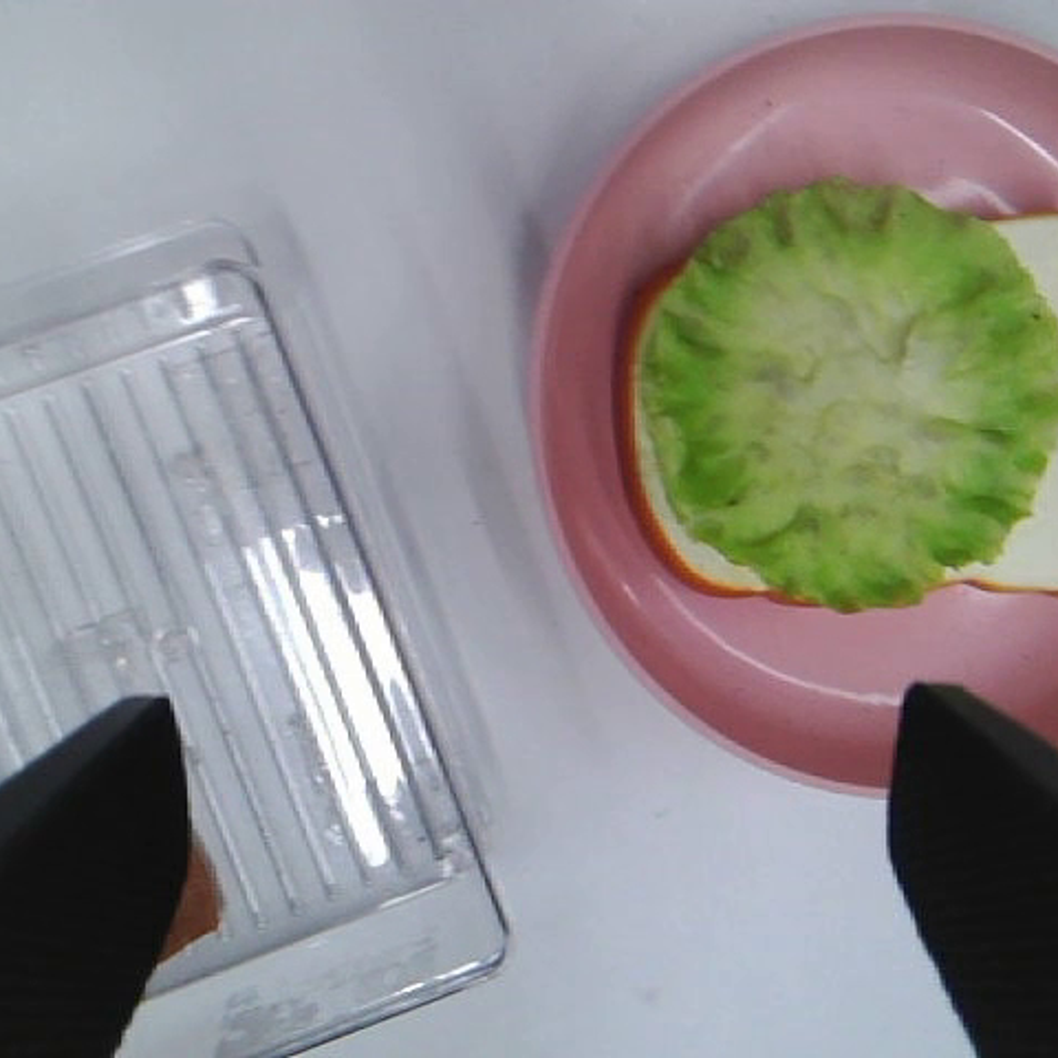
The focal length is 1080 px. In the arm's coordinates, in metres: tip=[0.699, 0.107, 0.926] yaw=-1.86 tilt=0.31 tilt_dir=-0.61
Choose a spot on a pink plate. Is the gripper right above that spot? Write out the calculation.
Pink plate: at (959, 111)
Spot straight below the gripper: (454, 540)
Error right in the image ≈ 0.140 m
Error up in the image ≈ 0.125 m
Image right, in the arm's axes = (cos(yaw), sin(yaw)) = (cos(-1.86), sin(-1.86)) = (-0.285, -0.958)
Image up, in the arm's axes = (-sin(yaw), cos(yaw)) = (0.958, -0.285)
Move = error right * image right + error up * image up = 0.140 * (-0.285, -0.958) + 0.125 * (0.958, -0.285) = (0.080, -0.170) m
New position = tip + move = (0.699, 0.107) + (0.080, -0.170) = (0.779, -0.063) m
Length of the move = sqrt(0.080^2 + (-0.170)^2) = 0.188 m
Lined up (within 0.02 m)? 0.188 >= 0.02, so no
